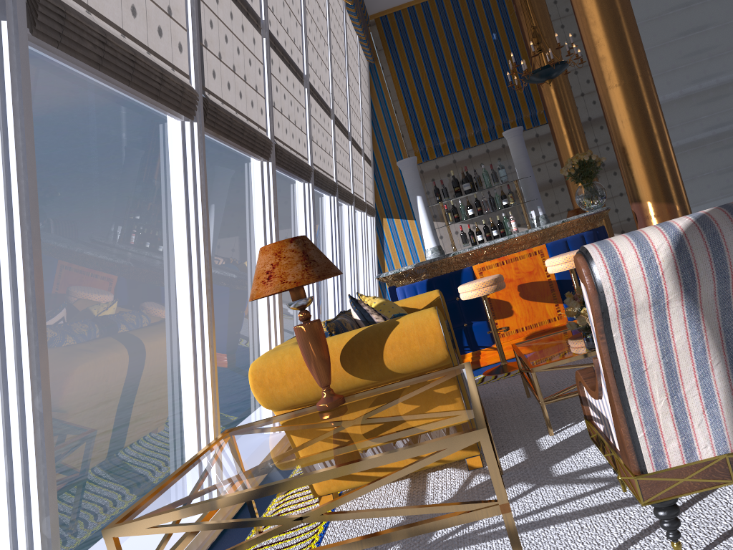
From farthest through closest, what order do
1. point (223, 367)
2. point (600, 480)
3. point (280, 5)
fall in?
point (223, 367), point (280, 5), point (600, 480)

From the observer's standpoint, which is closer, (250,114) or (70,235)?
(250,114)

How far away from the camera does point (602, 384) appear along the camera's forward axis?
1975mm

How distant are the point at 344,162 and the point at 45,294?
14.1m

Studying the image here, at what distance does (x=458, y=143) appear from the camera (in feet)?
39.9

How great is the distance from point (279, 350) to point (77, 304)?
60.8 feet

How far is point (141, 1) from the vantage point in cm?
289

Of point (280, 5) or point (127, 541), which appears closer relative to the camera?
point (127, 541)

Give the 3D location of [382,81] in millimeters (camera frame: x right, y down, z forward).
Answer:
(45, -3882, 12300)

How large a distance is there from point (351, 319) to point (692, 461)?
2283 millimetres

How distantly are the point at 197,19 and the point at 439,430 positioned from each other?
2.54m

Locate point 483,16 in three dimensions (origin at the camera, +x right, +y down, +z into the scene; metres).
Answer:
(1.94, -4.98, 11.94)

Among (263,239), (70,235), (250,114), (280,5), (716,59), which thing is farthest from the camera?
(70,235)

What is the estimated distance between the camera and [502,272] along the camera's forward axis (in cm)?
572

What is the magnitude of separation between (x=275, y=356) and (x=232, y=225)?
67.2 feet

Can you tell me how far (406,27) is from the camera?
1209cm

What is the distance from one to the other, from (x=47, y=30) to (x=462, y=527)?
237 cm

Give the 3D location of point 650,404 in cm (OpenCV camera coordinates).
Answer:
(75, 34, 176)

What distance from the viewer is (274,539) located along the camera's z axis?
302 cm

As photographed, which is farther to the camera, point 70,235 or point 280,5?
point 70,235

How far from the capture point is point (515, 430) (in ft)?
11.8

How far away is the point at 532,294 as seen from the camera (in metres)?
5.73

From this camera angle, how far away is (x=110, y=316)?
19.9 m
